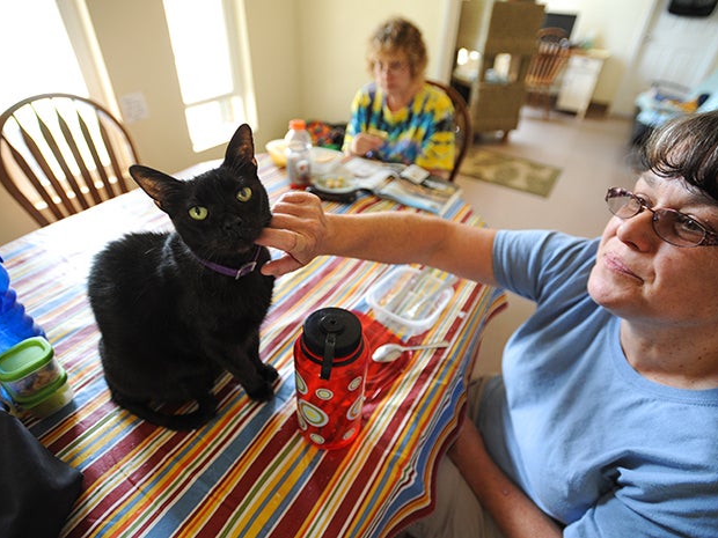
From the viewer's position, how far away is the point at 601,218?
2.87 meters

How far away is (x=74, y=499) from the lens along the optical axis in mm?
504

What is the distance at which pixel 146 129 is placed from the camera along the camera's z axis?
2067 mm

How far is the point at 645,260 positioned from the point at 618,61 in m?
6.30

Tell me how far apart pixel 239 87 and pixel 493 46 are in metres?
2.39

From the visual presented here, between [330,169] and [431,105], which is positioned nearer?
[330,169]

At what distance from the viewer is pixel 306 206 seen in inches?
28.1

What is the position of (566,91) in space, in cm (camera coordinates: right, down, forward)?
(299, -256, 522)

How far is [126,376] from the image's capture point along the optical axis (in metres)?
0.60

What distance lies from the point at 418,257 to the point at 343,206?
1.48 ft

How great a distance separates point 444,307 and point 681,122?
53cm

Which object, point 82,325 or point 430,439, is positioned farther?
point 82,325

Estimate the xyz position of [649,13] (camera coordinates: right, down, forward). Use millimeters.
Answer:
(3695, -3266, 4633)

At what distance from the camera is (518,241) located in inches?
31.6

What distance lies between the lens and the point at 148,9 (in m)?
1.86

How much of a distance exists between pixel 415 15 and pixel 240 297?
2705mm

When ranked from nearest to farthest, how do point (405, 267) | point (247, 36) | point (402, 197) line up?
point (405, 267)
point (402, 197)
point (247, 36)

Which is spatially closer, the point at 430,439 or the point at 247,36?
the point at 430,439

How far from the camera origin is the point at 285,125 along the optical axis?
3150 mm

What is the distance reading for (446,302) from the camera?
2.86 ft

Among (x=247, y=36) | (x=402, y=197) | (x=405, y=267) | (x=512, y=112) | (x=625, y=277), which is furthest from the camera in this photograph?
(x=512, y=112)

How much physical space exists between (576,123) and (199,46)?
4918 mm

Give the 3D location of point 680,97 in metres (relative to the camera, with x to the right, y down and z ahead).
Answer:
(3.81, -2.04, 4.31)
